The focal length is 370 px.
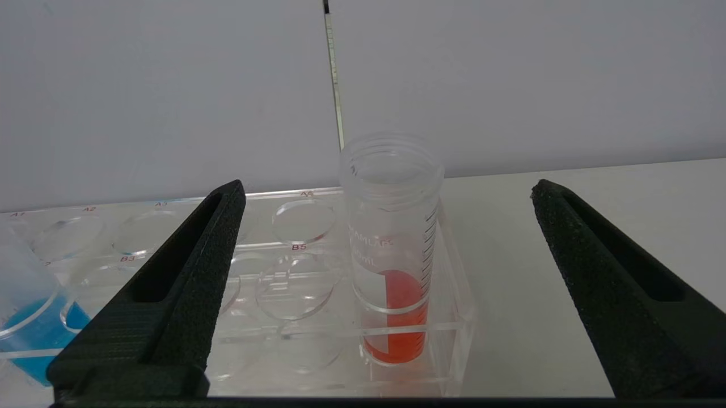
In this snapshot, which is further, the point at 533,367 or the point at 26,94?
the point at 26,94

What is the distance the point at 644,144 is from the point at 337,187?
266mm

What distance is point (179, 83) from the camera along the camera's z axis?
259 millimetres

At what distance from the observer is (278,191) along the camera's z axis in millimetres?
319

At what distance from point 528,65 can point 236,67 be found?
20.8 centimetres

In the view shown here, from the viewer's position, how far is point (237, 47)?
24.5 cm

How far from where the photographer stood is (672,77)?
0.273 meters

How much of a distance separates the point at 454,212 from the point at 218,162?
0.638 feet

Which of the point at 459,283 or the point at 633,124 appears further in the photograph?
the point at 633,124

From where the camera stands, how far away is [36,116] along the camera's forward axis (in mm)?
268

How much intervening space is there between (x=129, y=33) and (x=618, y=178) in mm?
376

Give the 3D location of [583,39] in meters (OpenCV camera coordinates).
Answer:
(0.157, -0.113, 0.253)

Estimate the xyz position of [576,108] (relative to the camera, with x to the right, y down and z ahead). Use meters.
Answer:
(0.172, -0.073, 0.287)

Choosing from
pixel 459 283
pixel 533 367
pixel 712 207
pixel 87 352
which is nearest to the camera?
pixel 87 352

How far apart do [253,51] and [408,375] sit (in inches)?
8.84

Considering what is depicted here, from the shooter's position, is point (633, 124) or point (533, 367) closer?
point (533, 367)

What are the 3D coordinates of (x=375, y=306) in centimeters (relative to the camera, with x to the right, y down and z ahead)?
(0.6, 3.8, 13.0)

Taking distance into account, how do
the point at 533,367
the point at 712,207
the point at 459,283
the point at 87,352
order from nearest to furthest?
1. the point at 87,352
2. the point at 533,367
3. the point at 459,283
4. the point at 712,207

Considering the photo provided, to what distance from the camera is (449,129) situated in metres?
0.293

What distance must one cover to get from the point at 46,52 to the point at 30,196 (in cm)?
14.2

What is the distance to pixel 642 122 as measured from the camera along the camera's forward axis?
297mm

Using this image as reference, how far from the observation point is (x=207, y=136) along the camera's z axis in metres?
0.286

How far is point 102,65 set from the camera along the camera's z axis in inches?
9.76
